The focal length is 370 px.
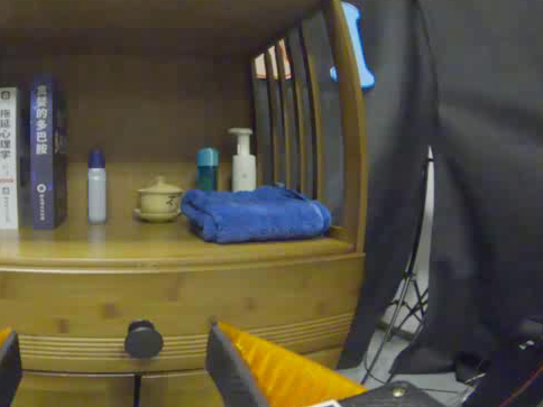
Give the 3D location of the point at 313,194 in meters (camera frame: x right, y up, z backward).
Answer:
(0.065, 0.015, -0.557)

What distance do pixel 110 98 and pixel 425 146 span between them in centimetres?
98.7

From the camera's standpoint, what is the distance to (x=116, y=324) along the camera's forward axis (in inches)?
13.00

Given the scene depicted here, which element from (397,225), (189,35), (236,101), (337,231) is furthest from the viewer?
(397,225)

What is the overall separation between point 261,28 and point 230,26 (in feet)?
0.184

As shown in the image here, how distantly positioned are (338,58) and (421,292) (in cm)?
116.9

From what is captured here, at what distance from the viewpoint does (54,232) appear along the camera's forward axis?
44.7cm

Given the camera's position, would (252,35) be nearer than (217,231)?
No

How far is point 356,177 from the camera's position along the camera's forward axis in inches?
18.30

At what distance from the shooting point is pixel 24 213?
46.8 cm

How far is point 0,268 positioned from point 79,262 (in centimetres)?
8.1

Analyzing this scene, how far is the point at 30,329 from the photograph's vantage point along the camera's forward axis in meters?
0.292

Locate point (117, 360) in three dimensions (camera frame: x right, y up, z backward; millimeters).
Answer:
(-148, -196, -335)

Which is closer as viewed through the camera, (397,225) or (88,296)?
(88,296)

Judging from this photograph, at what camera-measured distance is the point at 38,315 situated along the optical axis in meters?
0.295

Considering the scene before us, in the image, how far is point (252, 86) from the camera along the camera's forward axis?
735 mm

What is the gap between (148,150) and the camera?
2.228ft

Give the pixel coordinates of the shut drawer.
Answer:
(129, 304)
